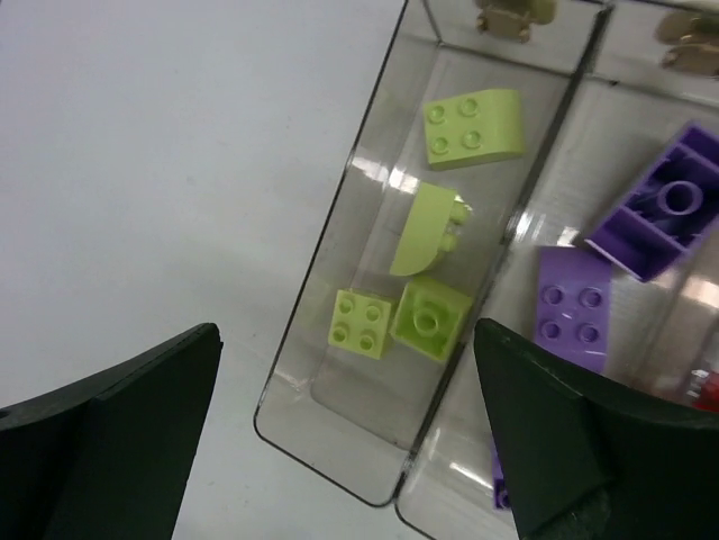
Q1. left or right for the green brick near 475,128
Tell me briefly.
A1. Confirmed: right.

Q2. What's the along-axis gap between the gripper tips and the green brick near 475,128, in centimetres? Tell me briefly.
A2. Around 11.1 centimetres to go.

